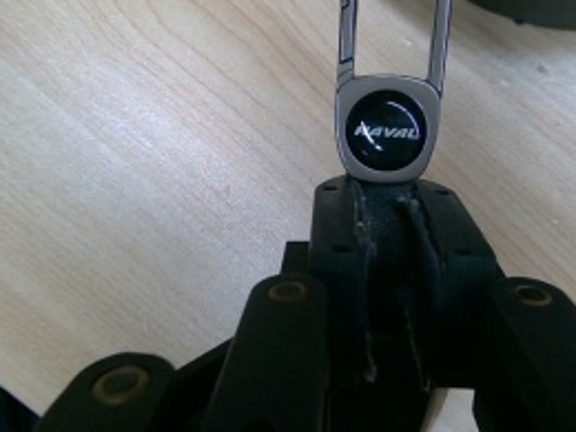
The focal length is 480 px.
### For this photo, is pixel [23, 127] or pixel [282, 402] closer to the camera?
pixel [282, 402]

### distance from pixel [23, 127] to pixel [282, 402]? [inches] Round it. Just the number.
6

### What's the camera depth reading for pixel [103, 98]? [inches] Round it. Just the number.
6

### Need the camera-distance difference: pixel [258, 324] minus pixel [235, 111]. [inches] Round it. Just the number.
-3

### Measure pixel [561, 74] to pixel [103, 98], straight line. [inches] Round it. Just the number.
6

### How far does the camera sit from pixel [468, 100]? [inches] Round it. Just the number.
6

